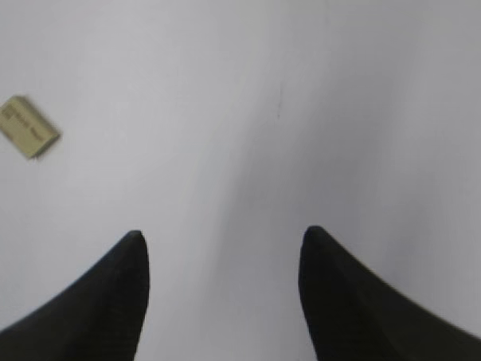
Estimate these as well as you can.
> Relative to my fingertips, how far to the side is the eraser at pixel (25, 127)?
Left by 4.5 in
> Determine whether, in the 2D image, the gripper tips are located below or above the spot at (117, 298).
Above
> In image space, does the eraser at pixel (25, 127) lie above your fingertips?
Yes
